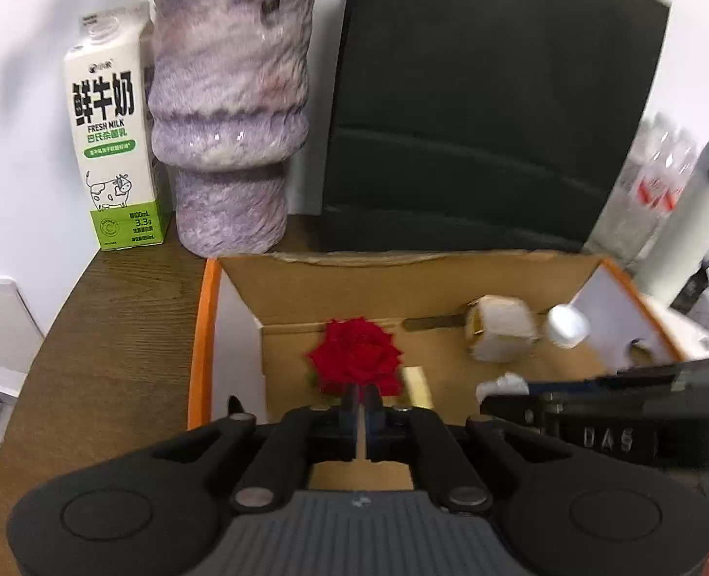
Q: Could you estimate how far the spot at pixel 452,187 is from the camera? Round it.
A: roughly 28 centimeters
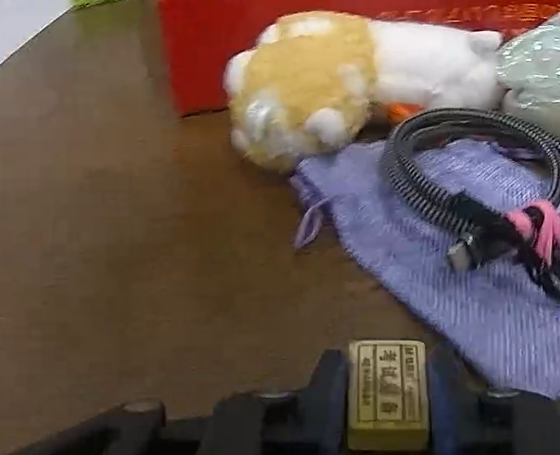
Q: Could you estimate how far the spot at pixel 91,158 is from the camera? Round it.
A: roughly 31 centimeters
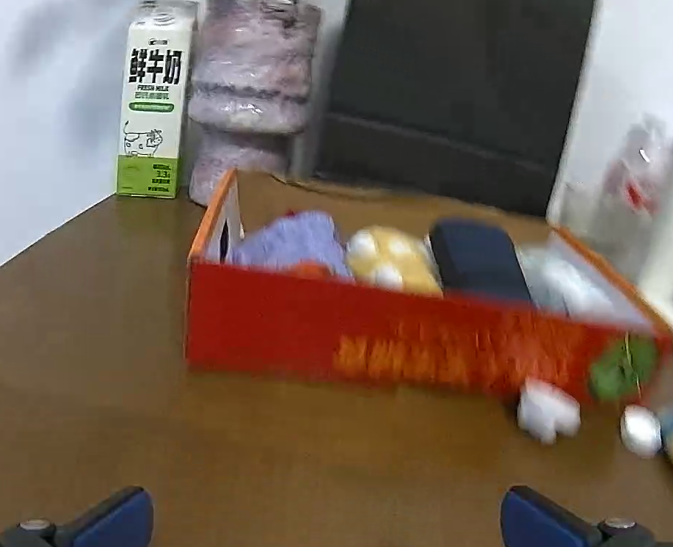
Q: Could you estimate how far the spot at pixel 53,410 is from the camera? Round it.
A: roughly 26 centimeters
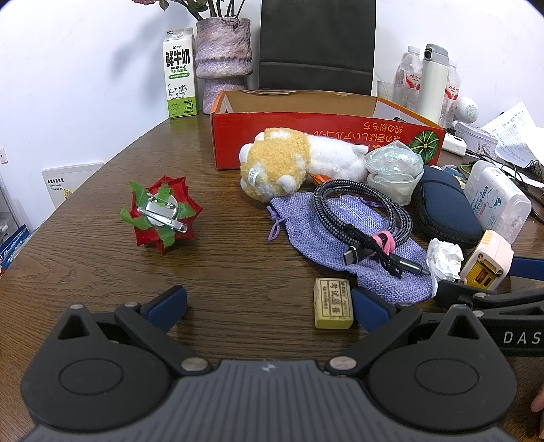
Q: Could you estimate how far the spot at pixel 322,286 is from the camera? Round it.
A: roughly 15 centimeters
